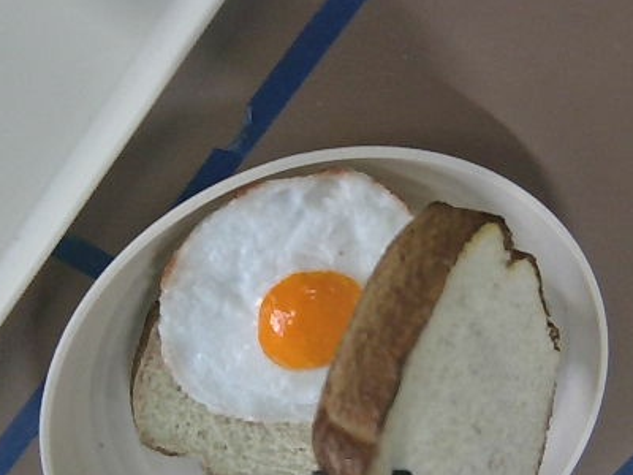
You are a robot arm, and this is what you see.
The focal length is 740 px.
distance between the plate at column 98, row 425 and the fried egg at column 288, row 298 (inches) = 3.2
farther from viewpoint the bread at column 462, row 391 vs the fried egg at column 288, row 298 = fried egg
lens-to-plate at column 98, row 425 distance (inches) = 9.6
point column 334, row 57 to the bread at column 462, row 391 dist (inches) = 4.3
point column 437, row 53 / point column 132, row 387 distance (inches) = 5.8
